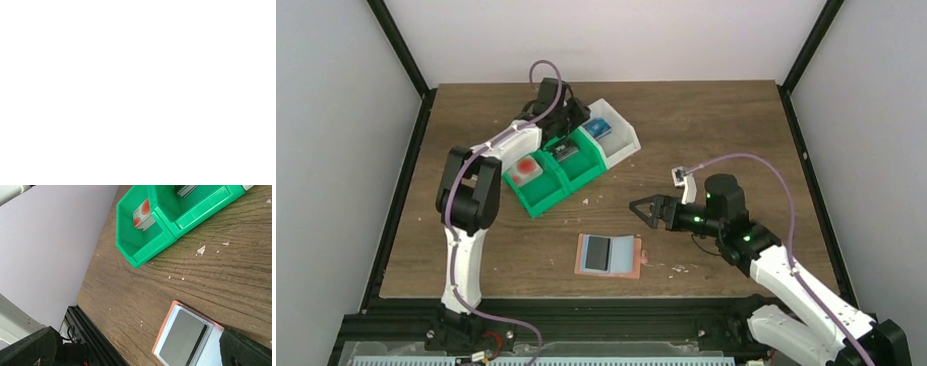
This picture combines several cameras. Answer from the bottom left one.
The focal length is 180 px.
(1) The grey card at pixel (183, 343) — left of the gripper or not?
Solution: no
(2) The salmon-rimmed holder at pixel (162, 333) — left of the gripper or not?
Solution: no
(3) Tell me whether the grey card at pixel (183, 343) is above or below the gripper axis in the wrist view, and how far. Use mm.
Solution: It's 134mm down.
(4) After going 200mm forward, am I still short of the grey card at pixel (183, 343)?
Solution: no
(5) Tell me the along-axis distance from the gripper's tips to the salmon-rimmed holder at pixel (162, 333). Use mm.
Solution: Still 161mm.
